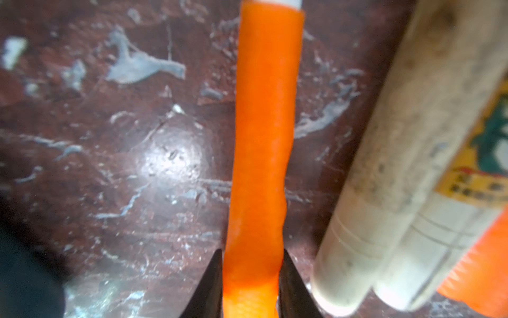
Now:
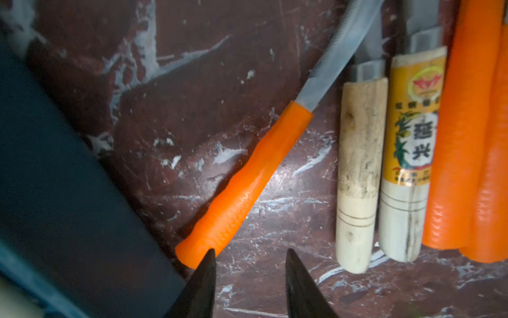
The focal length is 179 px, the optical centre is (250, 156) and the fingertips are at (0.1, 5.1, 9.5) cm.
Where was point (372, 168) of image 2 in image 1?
[443, 159]
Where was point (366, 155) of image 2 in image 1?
[445, 126]
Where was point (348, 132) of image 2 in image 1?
[421, 66]
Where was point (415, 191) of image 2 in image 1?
[480, 217]
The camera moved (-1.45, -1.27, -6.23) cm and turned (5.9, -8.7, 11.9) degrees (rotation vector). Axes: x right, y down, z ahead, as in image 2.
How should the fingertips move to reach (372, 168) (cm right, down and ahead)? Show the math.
In image 1: (443, 159)
Lens distortion: small
Corrected for the turn = (443, 159) rotated by (-5.9, 8.7, -11.9) degrees = (510, 129)
Parallax in x = 510 - 372 = 138 px
Pixels from centre = 510 - 250 = 260 px
Depth = (focal length * move right - pixels from centre * move ahead) / parallax = (179 * (-1.45) - 260 * (-6.23)) / 138 = (-259.55 - (-1619.8)) / 138 = 1360.25 / 138 = 9.9 cm
Right of the camera = (x - centre x) * depth / focal length = (372 - 250) * 9.9 / 179 = 6.7 cm
Down from the camera = (y - centre y) * depth / focal length = (168 - 156) * 9.9 / 179 = 0.7 cm
Offset = (right, down, depth) - fingertips = (6.7, 0.7, 9.9) - (0.1, 5.1, 9.5) = (6.6, -4.4, 0.4) cm
Is that point where the fingertips would close? no
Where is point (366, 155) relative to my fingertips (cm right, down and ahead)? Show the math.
In image 1: (445, 126)
Lens distortion: small
Corrected for the turn = (445, 126) rotated by (-5.9, 8.7, -11.9) degrees = (498, 91)
Parallax in x = 498 - 366 = 132 px
Pixels from centre = 498 - 250 = 248 px
Depth = (focal length * move right - pixels from centre * move ahead) / parallax = (179 * (-1.45) - 248 * (-6.23)) / 132 = (-259.55 - (-1545.04)) / 132 = 1285.49 / 132 = 9.7 cm
Right of the camera = (x - centre x) * depth / focal length = (366 - 250) * 9.7 / 179 = 6.3 cm
Down from the camera = (y - centre y) * depth / focal length = (155 - 156) * 9.7 / 179 = -0.1 cm
Offset = (right, down, depth) - fingertips = (6.3, -0.1, 9.7) - (0.1, 5.1, 9.5) = (6.2, -5.2, 0.2) cm
Is that point where the fingertips would close? no
